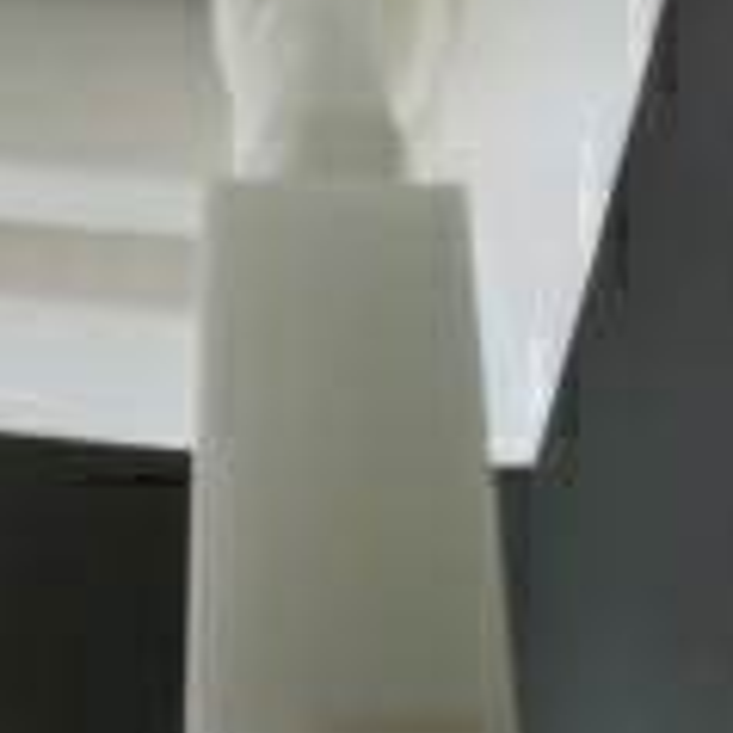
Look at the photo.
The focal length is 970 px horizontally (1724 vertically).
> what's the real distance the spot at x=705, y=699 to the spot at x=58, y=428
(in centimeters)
18.9 cm.
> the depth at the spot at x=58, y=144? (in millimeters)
149 mm.
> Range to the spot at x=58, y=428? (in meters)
0.168 m.
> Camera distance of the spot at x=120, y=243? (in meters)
0.157 m.
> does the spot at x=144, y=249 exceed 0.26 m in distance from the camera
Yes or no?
No.
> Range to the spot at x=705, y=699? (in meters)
0.277 m.
